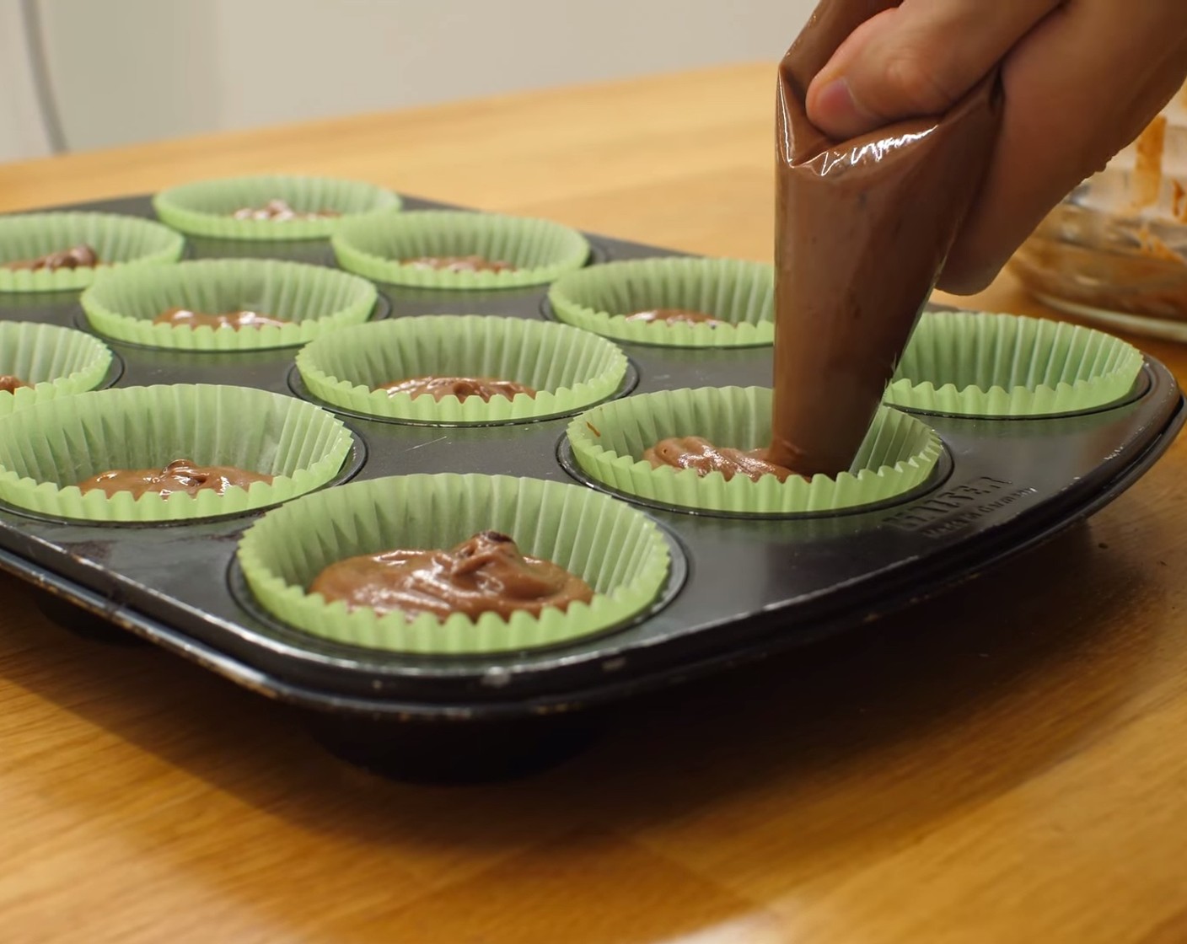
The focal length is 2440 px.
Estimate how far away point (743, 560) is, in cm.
39.2
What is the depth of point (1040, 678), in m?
0.400
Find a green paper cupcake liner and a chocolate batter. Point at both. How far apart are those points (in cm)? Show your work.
Green paper cupcake liner: pixel (448, 523), depth ≈ 42.2 cm
Chocolate batter: pixel (453, 581), depth ≈ 38.6 cm
Difference in the image plane ≈ 0.9 cm
Depth difference = 42.2 - 38.6 = 3.6 cm
Straight-line distance = √(difference in the image plane² + depth difference²) = √(0.9² + 3.6²) = 3.7 cm
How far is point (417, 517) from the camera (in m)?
0.421
